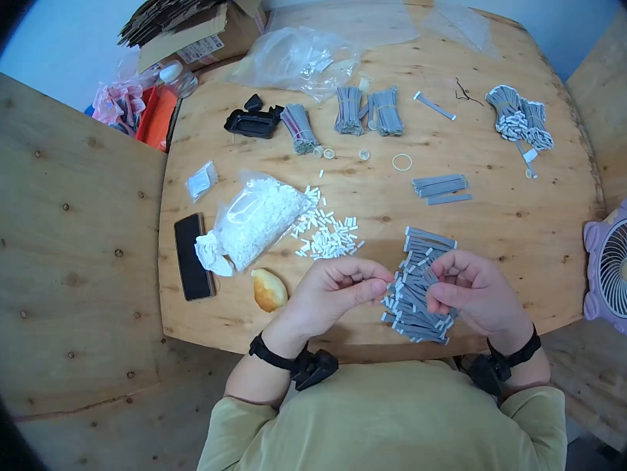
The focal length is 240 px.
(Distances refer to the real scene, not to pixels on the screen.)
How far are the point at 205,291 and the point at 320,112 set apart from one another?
395 mm

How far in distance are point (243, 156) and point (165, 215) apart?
0.758 feet

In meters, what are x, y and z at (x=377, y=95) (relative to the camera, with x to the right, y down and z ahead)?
(0.111, -0.248, 0.364)

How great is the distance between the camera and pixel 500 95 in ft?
0.98

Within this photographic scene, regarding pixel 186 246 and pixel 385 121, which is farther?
pixel 186 246

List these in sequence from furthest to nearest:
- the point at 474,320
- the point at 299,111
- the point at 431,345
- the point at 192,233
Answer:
the point at 192,233 → the point at 299,111 → the point at 431,345 → the point at 474,320

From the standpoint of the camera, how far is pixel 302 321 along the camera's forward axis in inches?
9.42

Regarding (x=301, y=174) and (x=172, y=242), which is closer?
(x=301, y=174)

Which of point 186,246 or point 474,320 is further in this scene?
point 186,246

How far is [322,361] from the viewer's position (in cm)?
26.4

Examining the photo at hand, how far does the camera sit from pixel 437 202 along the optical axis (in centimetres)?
35.0

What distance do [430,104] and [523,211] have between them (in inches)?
10.54

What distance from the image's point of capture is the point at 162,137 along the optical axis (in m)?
0.49

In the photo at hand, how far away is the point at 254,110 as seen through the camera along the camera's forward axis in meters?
0.44

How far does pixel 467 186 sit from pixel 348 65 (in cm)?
33.4

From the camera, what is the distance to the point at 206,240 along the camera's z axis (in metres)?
0.40

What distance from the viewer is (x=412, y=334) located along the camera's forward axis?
33.1 centimetres

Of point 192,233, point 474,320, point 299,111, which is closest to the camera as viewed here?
point 474,320

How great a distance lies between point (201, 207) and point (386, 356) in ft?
1.43

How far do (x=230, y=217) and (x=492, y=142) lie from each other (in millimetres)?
485

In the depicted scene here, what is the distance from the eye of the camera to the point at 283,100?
1.396ft

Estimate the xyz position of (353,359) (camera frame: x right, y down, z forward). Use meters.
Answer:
(0.062, 0.199, 0.347)

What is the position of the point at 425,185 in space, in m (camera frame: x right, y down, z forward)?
(0.178, -0.079, 0.350)
